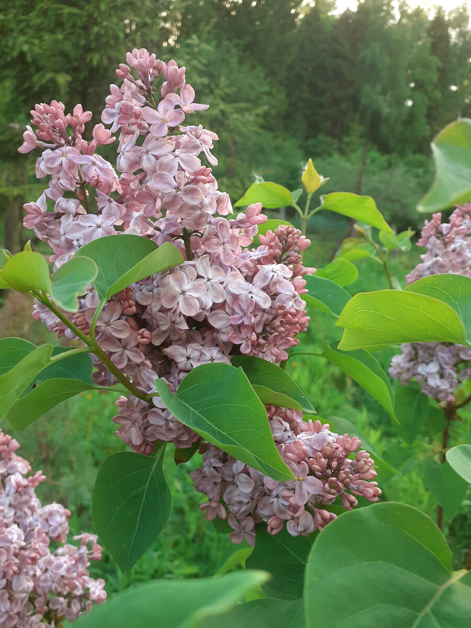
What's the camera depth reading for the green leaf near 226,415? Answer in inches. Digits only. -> 11.8
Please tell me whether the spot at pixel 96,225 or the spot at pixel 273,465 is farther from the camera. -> spot at pixel 96,225
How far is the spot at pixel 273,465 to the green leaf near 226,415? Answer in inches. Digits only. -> 1.1
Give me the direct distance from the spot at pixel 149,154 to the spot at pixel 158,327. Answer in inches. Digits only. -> 2.8
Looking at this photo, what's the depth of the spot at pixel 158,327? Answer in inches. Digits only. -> 12.9
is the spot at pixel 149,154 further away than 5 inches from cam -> yes
